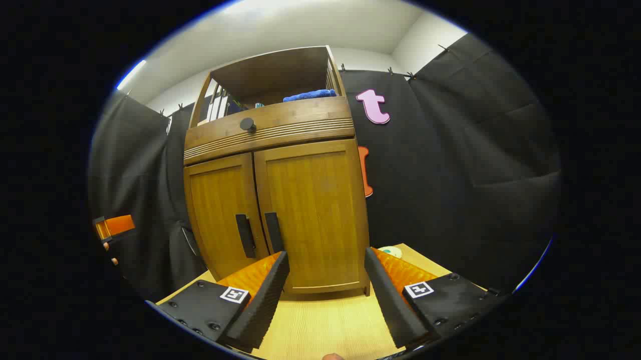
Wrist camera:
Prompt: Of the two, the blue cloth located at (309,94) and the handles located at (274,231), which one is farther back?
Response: the blue cloth

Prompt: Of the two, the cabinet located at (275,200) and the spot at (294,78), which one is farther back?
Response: the spot at (294,78)

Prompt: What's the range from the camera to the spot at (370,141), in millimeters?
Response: 988mm

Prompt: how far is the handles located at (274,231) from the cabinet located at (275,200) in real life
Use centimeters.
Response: 9.3cm

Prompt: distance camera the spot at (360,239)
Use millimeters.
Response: 407mm

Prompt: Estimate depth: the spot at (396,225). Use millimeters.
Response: 965mm

